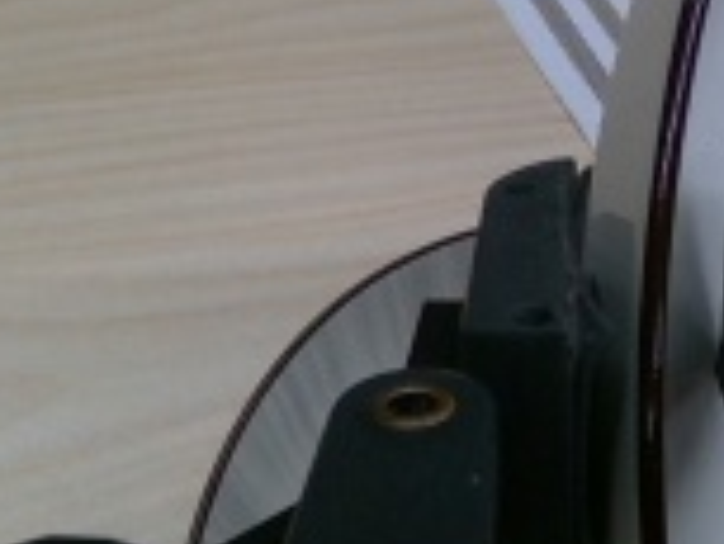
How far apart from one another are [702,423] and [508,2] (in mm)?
262

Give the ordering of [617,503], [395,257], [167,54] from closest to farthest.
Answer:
[617,503] → [395,257] → [167,54]

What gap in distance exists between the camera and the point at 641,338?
8.0 cm

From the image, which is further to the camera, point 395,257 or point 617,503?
point 395,257

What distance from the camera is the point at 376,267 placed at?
256mm

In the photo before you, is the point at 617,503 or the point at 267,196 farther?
the point at 267,196

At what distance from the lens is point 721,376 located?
101 mm

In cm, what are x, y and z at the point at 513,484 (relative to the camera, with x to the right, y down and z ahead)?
(1.2, 1.6, 7.9)

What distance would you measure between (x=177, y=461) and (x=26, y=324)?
0.043 metres

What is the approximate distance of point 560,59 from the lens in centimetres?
32.9

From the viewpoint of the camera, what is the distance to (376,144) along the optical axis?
28.4 centimetres

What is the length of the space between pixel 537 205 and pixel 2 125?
0.191m

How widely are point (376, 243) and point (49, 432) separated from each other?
0.087m

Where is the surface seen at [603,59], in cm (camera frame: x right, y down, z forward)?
(8.1, -7.2, 33.5)

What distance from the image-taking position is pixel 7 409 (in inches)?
8.43

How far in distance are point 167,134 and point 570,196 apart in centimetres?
18.3

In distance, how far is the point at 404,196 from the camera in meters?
0.273

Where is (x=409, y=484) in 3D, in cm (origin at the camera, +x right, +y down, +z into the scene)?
(0.3, 1.3, 6.5)

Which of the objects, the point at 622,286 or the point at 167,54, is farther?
the point at 167,54

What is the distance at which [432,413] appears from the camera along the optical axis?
0.240 ft

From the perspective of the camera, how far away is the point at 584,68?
1.084ft

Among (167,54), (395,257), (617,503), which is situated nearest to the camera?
(617,503)
